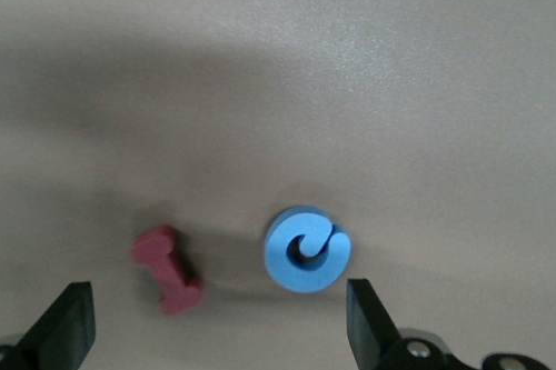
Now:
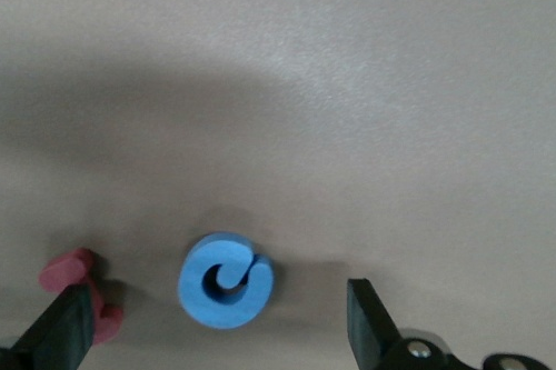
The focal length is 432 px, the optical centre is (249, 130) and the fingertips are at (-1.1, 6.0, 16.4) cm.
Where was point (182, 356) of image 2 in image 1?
[266, 317]
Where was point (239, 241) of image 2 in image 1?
[319, 213]
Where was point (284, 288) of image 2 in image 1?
[360, 254]
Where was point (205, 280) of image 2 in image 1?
[288, 249]
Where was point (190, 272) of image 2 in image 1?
[275, 243]
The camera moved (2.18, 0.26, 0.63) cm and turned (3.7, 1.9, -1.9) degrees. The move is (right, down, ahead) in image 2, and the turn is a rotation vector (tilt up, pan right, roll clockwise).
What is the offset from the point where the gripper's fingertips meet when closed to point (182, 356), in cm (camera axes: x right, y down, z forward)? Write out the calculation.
In image 1: (266, 317)
Lens distortion: small
Corrected for the turn = (266, 317) rotated by (-3.7, -1.9, 1.9) degrees = (245, 351)
Disparity in x = 245 - 182 = 63 px
Pixels from centre = 245 - 249 = -4 px
Depth = (focal length * move right - pixels from centre * move ahead) / disparity = (432 * 2.18 - (-4) * 0.63) / 63 = (941.76 - (-2.52)) / 63 = 944.28 / 63 = 15.0 cm
Right of the camera = (x - centre x) * depth / focal length = (182 - 249) * 15.0 / 432 = -2.3 cm
Down from the camera = (y - centre y) * depth / focal length = (356 - 130) * 15.0 / 432 = 7.8 cm
Offset = (right, down, depth) - fingertips = (-2.3, 7.8, 15.0) - (-1.1, 6.0, 16.4) = (-1.2, 1.8, -1.4) cm
Between the fingers? maybe
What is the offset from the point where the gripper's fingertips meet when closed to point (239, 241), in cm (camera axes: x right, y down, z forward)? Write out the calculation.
In image 1: (319, 213)
Lens distortion: small
Corrected for the turn = (319, 213) rotated by (-3.7, -1.9, 1.9) degrees = (302, 244)
Disparity in x = 302 - 239 = 63 px
Pixels from centre = 302 - 249 = 53 px
Depth = (focal length * move right - pixels from centre * move ahead) / disparity = (432 * 2.18 - 53 * 0.63) / 63 = (941.76 - 33.39) / 63 = 908.37 / 63 = 14.4 cm
Right of the camera = (x - centre x) * depth / focal length = (239 - 249) * 14.4 / 432 = -0.3 cm
Down from the camera = (y - centre y) * depth / focal length = (241 - 130) * 14.4 / 432 = 3.7 cm
Offset = (right, down, depth) - fingertips = (-0.3, 3.7, 14.4) - (-1.1, 6.0, 16.4) = (0.8, -2.3, -2.0) cm
Between the fingers? no
